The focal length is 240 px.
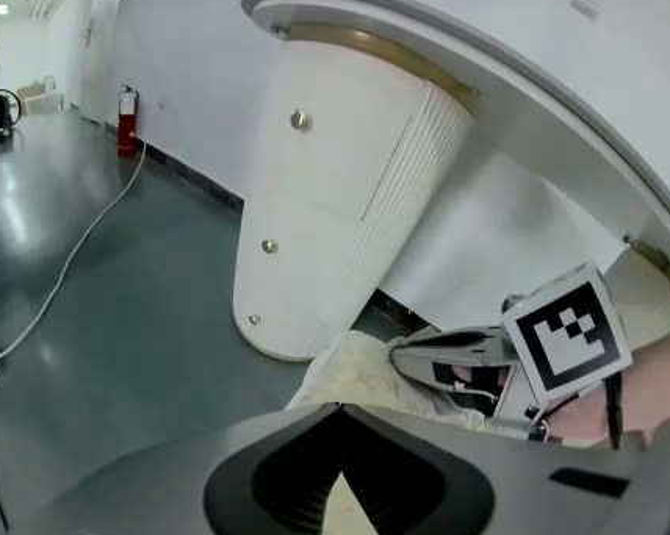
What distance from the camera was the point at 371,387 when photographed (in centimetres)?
20.8

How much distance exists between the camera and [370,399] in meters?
0.197

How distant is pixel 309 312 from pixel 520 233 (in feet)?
2.269

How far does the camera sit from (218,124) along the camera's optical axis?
1.008m

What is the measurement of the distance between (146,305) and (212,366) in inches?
11.70

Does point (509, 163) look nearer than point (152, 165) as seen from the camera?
Yes

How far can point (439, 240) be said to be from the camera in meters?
0.773

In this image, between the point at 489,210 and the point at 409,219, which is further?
the point at 489,210

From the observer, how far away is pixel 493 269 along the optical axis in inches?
28.32

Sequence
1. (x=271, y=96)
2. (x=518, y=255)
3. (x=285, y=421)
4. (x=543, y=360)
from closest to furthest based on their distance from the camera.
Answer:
(x=285, y=421), (x=543, y=360), (x=271, y=96), (x=518, y=255)

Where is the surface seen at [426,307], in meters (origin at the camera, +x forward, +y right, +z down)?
(0.891, 0.364, 0.156)

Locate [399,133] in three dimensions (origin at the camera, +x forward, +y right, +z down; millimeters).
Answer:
(303, 89, -188)

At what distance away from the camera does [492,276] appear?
729 millimetres

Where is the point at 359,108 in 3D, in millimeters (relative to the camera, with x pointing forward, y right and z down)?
(287, 31, -213)

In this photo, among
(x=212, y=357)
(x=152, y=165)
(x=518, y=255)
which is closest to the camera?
(x=212, y=357)

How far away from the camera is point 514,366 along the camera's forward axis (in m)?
0.122

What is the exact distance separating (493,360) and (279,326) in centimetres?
48.5

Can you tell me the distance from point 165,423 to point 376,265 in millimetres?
596

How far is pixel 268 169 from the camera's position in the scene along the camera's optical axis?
37.9cm

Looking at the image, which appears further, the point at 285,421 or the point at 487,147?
the point at 487,147

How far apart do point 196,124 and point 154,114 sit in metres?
0.498

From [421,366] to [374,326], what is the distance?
73.0 cm

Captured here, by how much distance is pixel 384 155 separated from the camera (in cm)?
32.2
